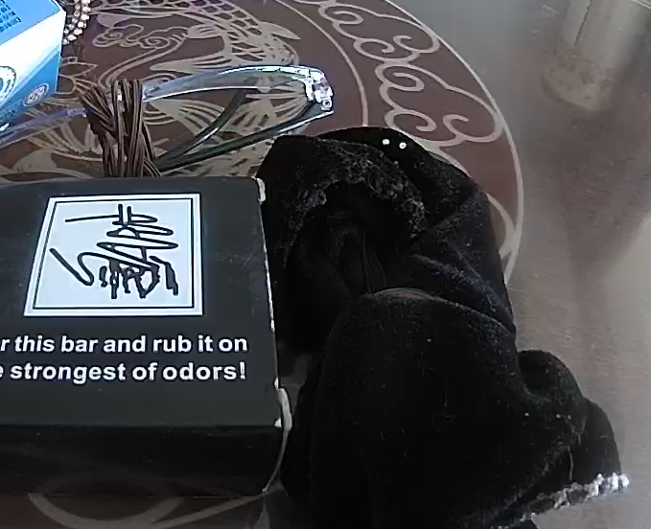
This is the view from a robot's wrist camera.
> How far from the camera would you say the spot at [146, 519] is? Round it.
The spot at [146, 519] lies at roughly 10cm from the camera.
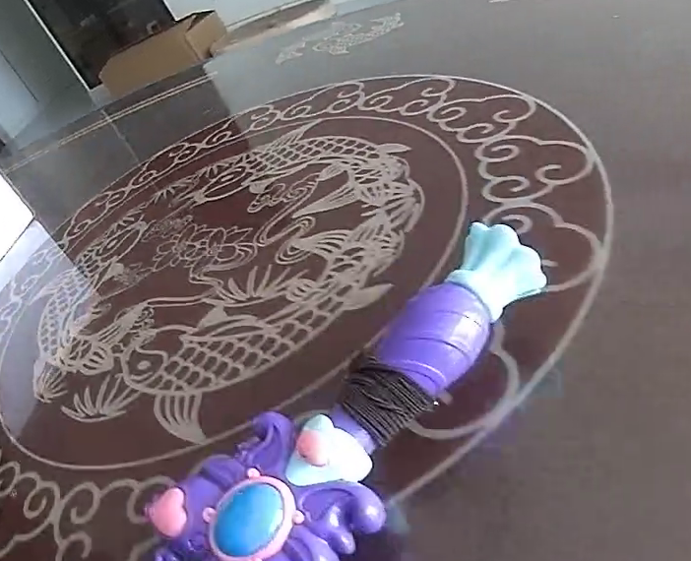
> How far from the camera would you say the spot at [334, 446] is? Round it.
The spot at [334, 446] lies at roughly 13cm from the camera.
